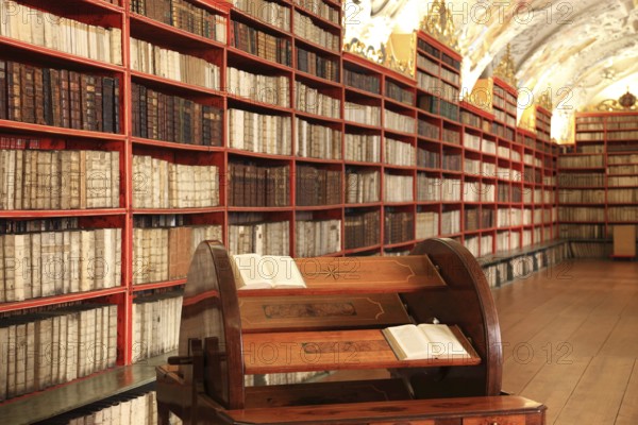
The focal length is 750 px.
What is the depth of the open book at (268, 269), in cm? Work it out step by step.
Edge pixels: (234, 272), (299, 270)
True size ≈ 22.4 cm
Apparent size = √((299 − 234)² + (272 − 270)²) = 65 px
Depth = focal length × true size ÷ apparent size = 750 × 22.4 ÷ 65 = 258.5 cm
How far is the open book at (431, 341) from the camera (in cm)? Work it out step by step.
Edge pixels: (382, 330), (469, 354)
True size ≈ 29.5 cm
Apparent size = √((469 − 382)² + (354 − 330)²) = 90 px
Depth = focal length × true size ÷ apparent size = 750 × 29.5 ÷ 90 = 245.8 cm
